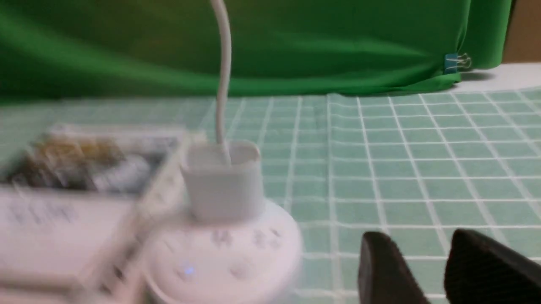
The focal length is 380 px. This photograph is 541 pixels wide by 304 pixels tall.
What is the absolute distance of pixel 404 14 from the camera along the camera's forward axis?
0.55 m

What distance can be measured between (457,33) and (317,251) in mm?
406

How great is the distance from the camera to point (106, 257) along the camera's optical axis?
1.057 feet

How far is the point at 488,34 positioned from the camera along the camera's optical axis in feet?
1.86

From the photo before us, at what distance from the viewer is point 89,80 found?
65.3 centimetres

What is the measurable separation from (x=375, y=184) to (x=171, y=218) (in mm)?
217

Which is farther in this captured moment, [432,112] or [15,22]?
[15,22]

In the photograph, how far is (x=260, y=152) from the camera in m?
0.50

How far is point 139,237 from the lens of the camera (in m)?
0.37

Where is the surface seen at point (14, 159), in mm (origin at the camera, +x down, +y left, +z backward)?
(1, 356, -518)

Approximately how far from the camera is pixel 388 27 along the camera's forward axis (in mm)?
567

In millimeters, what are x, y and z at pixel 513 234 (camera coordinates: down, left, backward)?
(67, -207, -340)

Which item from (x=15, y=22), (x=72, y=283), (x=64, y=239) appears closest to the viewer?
(x=72, y=283)

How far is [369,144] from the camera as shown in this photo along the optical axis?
0.49m

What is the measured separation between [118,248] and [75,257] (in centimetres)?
3.4

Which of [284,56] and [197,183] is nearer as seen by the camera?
[197,183]

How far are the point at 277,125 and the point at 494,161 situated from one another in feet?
0.90

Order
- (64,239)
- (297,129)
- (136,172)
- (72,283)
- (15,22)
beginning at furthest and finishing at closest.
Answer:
(15,22) > (297,129) > (136,172) > (64,239) > (72,283)

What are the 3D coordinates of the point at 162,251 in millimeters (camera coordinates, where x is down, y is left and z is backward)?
(78, 98, -324)

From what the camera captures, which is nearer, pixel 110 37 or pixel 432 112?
pixel 432 112

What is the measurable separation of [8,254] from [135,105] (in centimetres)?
35.0

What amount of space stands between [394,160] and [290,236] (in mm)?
190

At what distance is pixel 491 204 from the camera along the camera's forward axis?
37.5 cm
